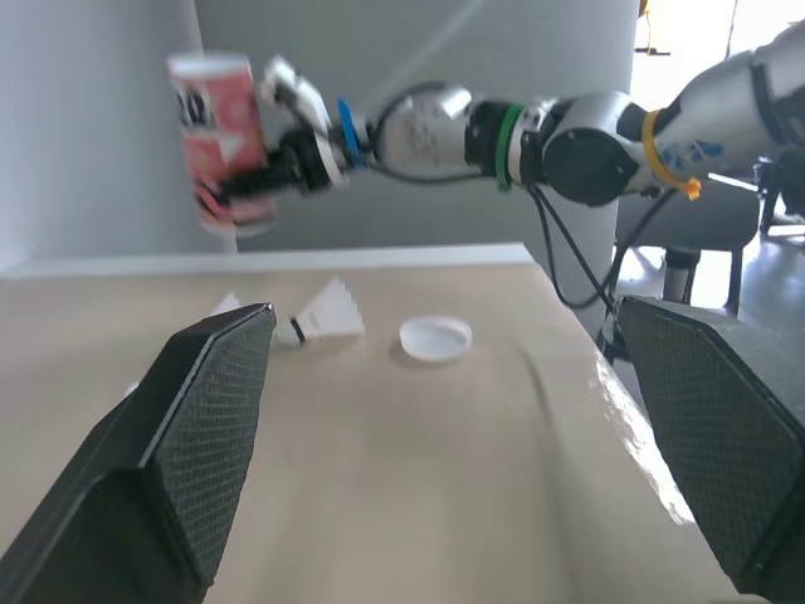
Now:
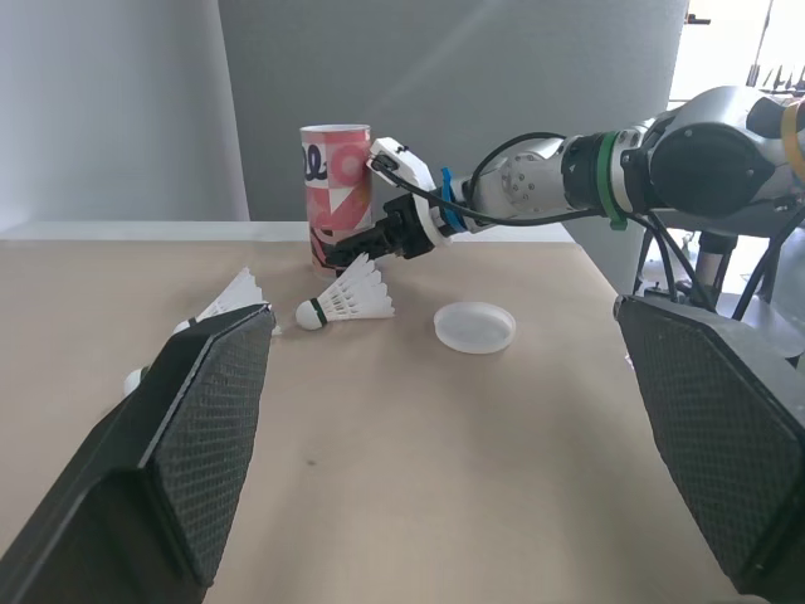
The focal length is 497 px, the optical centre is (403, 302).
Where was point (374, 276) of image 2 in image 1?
[345, 295]
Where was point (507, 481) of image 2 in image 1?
[455, 462]
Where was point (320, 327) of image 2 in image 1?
[299, 344]
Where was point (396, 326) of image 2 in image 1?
[367, 342]
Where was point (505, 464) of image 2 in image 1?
[454, 449]
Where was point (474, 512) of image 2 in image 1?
[425, 487]
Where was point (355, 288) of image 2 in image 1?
[329, 307]
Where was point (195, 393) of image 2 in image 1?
on the gripper
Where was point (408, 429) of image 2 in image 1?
[373, 425]
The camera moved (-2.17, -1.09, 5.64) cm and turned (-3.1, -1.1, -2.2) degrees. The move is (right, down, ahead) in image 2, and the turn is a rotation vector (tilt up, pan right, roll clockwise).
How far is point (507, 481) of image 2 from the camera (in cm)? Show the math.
Match in image 1: (455, 462)
Lens distortion: small
Without the rotation = (455, 462) rotated by (3.1, 1.1, 2.2) degrees = (458, 435)
Shift in x = 458 - 507 = -49 px
Pixels from centre = 458 - 403 = 55 px
Depth = (focal length * move right - pixels from centre * move ahead) / shift = (497 * (-2.17) - 55 * 5.64) / (-49) = (-1078.49 - 310.2) / (-49) = -1388.69 / (-49) = 28.3 cm
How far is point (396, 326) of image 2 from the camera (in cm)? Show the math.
Match in image 1: (367, 342)
Lens distortion: small
Without the rotation = (367, 342) rotated by (3.1, 1.1, 2.2) degrees = (376, 314)
Shift in x = 376 - 396 = -20 px
Pixels from centre = 376 - 403 = -27 px
Depth = (focal length * move right - pixels from centre * move ahead) / shift = (497 * (-2.17) - (-27) * 5.64) / (-20) = (-1078.49 - (-152.28)) / (-20) = -926.21 / (-20) = 46.3 cm
